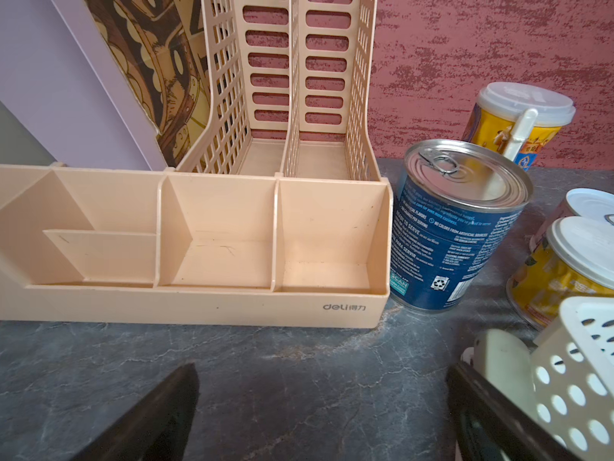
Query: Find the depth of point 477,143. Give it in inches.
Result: 8.1 inches
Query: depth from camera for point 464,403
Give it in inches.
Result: 3.2 inches
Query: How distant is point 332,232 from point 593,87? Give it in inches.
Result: 18.7 inches
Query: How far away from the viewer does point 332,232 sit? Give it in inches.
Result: 8.8 inches
